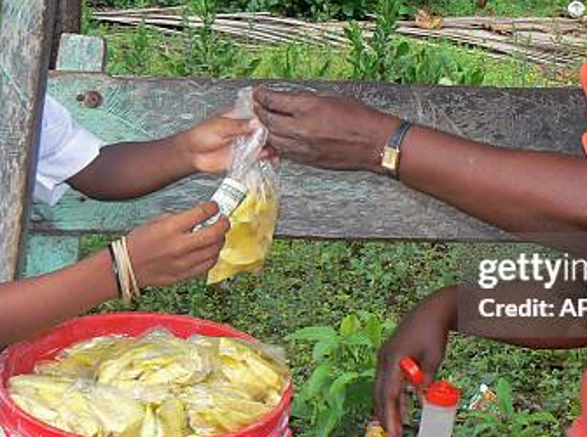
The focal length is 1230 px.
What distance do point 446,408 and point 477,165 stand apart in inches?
17.8

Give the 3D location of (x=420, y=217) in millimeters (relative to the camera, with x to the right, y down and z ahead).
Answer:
(325, -2, 3153)

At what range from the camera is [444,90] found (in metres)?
3.07

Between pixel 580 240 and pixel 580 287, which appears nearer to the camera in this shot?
pixel 580 240

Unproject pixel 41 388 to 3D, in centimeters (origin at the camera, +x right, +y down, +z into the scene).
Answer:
(-39, 26, 193)

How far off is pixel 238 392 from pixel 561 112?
4.68 ft

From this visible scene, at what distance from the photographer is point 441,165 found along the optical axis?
200 centimetres

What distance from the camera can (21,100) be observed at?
2.15 metres

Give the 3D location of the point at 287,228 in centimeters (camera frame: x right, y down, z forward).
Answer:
(-2, 2, 312)

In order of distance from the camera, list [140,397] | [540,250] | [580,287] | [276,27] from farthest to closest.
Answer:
[276,27], [540,250], [580,287], [140,397]

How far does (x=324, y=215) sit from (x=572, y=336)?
801mm

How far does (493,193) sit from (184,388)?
1.92ft

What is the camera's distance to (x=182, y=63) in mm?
5472

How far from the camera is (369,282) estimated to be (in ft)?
15.5

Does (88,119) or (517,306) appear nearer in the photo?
(517,306)

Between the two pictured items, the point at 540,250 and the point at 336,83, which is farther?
the point at 540,250

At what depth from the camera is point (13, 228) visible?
2.18 meters

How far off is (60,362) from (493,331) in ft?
3.07

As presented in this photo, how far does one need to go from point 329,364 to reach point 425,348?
1196 mm

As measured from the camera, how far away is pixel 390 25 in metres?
5.38

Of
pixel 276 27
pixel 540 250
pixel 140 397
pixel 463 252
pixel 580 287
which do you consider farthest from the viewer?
pixel 276 27

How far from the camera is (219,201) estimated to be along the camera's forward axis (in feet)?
6.92

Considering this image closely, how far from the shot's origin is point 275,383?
2.03 meters
